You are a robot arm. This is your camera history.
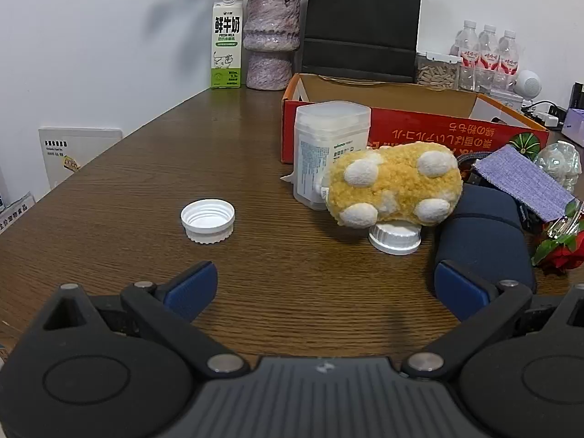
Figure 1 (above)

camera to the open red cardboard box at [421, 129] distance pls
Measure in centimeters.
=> Around 35.7 centimetres.
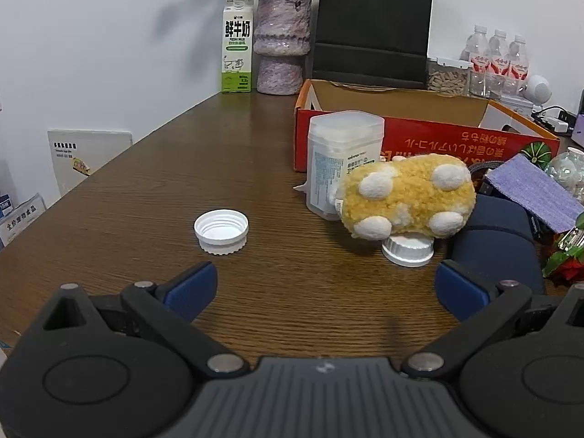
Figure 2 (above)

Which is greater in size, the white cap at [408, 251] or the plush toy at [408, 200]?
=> The plush toy.
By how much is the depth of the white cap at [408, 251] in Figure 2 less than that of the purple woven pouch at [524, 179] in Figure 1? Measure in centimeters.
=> 7.4 centimetres.
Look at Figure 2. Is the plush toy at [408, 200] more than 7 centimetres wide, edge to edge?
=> Nope.
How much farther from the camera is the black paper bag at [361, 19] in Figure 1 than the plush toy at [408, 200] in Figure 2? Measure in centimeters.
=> 47.3 centimetres.
